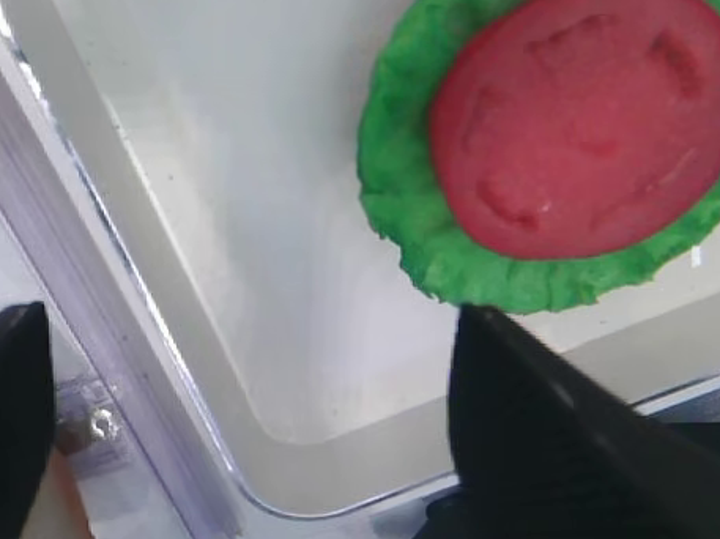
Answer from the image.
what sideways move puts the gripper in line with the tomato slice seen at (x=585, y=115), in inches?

right by 3.4 inches

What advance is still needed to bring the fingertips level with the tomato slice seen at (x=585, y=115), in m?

0.087 meters

